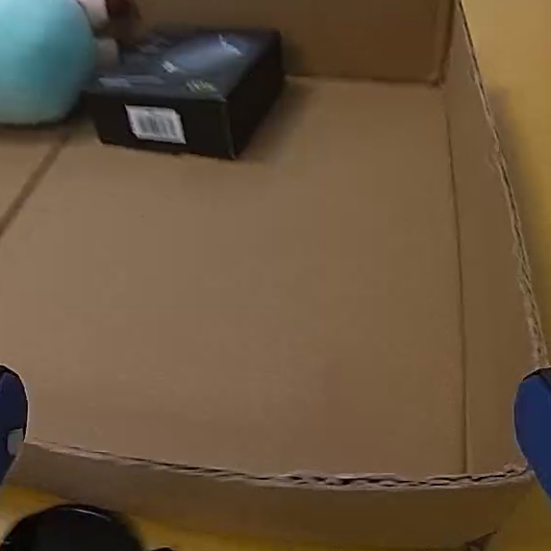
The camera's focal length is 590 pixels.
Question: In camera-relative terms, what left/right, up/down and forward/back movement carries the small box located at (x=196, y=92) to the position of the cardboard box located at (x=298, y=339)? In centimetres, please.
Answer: 5 cm to the right, 12 cm down and 8 cm back.

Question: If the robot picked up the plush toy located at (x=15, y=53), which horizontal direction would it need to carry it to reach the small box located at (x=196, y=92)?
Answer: Right.

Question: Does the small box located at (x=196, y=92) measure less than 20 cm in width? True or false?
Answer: True.

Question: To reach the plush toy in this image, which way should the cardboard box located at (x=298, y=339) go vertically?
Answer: Up.

